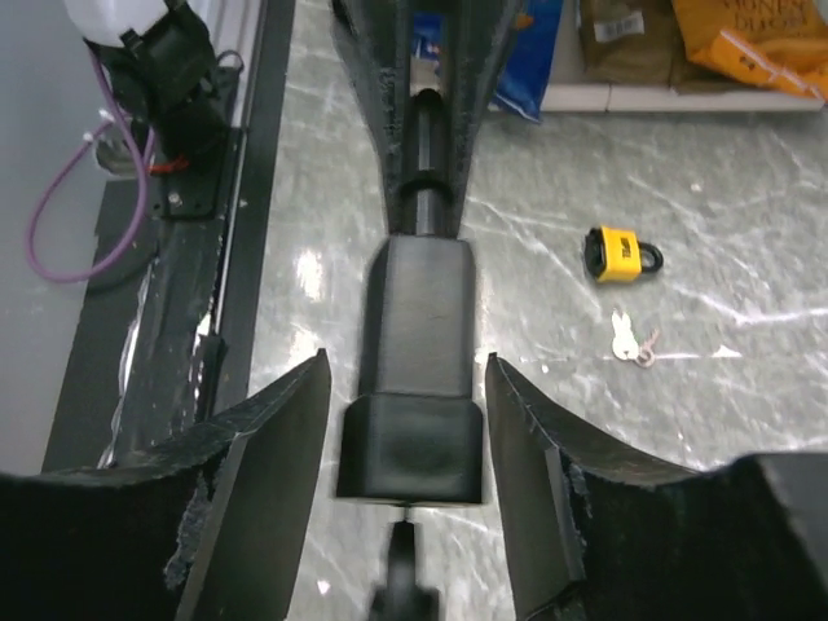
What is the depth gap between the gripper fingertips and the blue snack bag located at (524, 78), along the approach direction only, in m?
Close to 0.412 metres.
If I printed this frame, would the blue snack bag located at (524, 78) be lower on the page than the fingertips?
No.
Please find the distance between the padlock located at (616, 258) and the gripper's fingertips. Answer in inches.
approx 13.9 inches
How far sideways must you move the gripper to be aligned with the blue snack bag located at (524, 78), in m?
Roughly 0.101 metres to the right.
